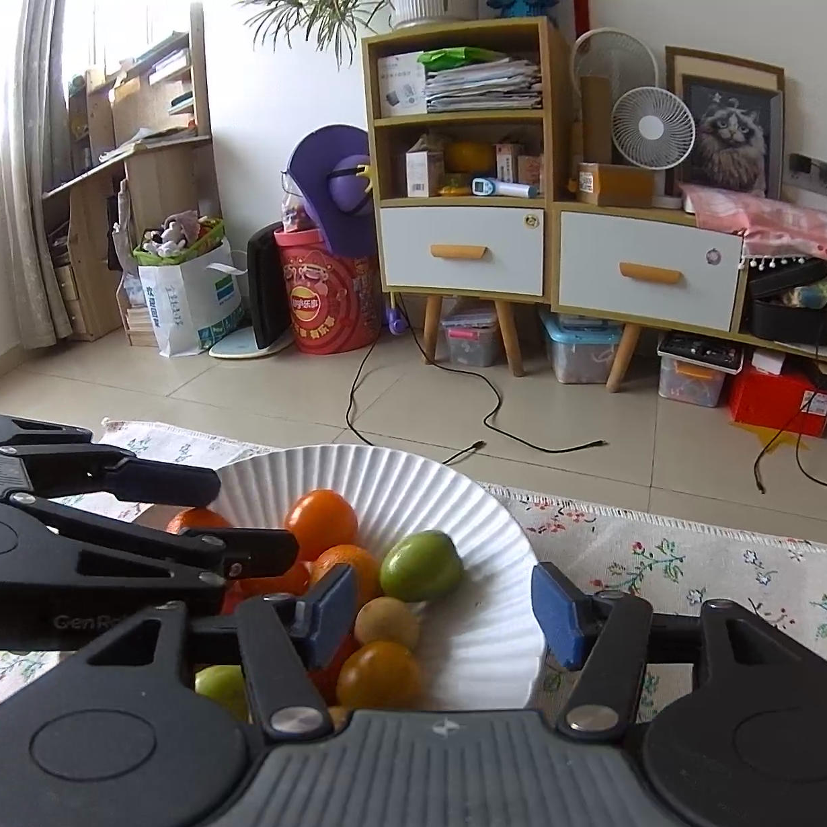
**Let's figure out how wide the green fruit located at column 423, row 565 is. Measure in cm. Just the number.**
3.2

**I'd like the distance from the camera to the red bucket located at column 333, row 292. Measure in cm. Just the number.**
118.7

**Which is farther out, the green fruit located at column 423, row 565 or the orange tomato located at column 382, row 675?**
green fruit

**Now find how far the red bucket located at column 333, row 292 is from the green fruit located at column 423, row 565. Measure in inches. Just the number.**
44.4

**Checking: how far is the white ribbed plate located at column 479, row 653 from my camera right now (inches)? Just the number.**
6.6

